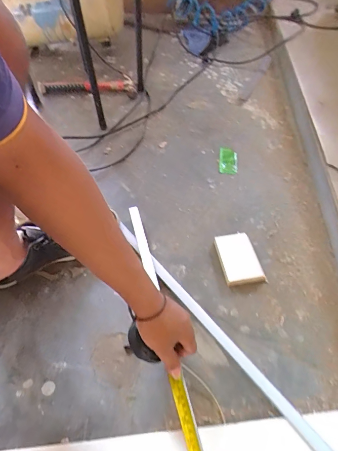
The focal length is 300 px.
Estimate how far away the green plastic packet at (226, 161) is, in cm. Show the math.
Endpoints: (227, 148), (227, 174)
Actual size ≈ 6.9 cm
Size in pixels = 174 − 148 = 26 px
Distance = focal length × actual size / size in pixels = 300 × 6.9 / 26 = 79.6 cm
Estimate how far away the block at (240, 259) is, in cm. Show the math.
Endpoints: (231, 234), (248, 283)
Actual size ≈ 10.2 cm
Size in pixels = √((248 − 231)² + (283 − 234)²) = 52 px
Distance = focal length × actual size / size in pixels = 300 × 10.2 / 52 = 58.8 cm
